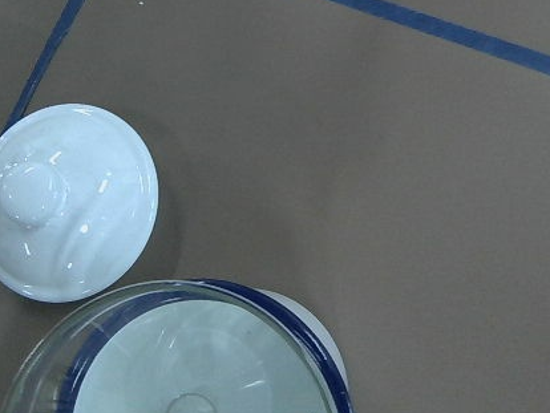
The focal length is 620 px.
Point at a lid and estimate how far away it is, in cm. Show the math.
Position in the image: (64, 197)
Opposite edges: (65, 105), (65, 300)
Size in pixels = 300 - 105 = 195 px
Physical size ≈ 10.2 cm
Depth = focal length × physical size / size in pixels = 620 × 10.2 / 195 = 32.4 cm
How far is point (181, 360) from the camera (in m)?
0.212
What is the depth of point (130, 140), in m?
0.327
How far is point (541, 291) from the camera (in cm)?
29.8
